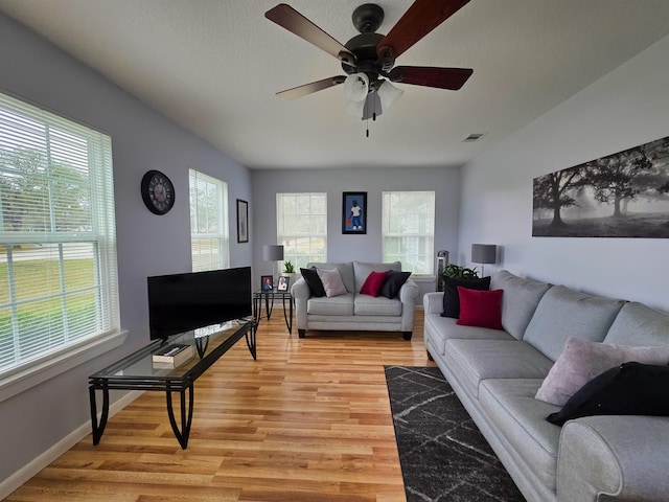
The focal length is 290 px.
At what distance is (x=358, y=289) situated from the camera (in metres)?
4.37

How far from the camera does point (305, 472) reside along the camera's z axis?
1.66m

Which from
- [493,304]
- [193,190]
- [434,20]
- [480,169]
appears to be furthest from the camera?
[480,169]

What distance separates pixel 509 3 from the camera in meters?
1.44

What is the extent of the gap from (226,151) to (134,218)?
196 centimetres

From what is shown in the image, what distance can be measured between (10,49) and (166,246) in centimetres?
165

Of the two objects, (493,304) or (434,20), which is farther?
(493,304)

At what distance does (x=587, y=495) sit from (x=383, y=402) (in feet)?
4.86

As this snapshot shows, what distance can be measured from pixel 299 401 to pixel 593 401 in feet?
6.18

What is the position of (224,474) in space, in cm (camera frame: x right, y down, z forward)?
(-62, 126, 165)

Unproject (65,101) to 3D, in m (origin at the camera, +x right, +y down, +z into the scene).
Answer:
(-1.71, -0.94, 1.85)

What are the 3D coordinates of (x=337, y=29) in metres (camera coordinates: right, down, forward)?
(0.01, -1.25, 1.66)

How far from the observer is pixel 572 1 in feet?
4.70

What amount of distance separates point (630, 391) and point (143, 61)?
10.1 ft

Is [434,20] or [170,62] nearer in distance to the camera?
[434,20]

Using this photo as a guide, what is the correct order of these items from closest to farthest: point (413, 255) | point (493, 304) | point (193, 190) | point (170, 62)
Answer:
point (170, 62) < point (493, 304) < point (193, 190) < point (413, 255)

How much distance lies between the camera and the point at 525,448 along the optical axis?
4.28 feet

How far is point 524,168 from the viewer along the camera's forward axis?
10.4 ft

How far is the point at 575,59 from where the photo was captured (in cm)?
191

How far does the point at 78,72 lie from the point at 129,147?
56 centimetres

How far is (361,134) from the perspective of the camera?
3.33m

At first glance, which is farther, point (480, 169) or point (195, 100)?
point (480, 169)

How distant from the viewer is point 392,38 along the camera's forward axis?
129 centimetres
